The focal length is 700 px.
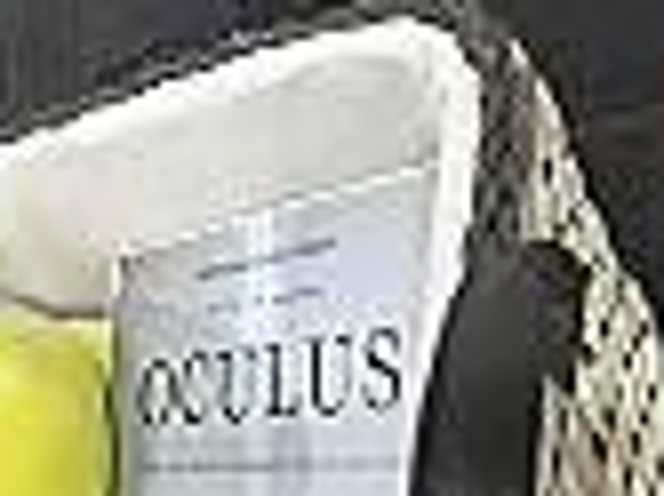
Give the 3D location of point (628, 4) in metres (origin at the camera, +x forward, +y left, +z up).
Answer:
(0.789, -0.316, 0.260)

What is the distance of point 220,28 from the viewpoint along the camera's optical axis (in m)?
1.109

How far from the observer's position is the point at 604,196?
739mm

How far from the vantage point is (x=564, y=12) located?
824 mm

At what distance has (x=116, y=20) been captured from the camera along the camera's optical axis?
1.255 m

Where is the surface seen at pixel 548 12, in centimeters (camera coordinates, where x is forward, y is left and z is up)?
(83.5, -24.5, 26.8)

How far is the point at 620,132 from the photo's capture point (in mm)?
754

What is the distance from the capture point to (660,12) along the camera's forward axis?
2.522 feet

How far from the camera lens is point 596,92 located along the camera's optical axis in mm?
778

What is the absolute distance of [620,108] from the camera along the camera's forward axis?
76.1 cm

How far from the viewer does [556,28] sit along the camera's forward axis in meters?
0.825
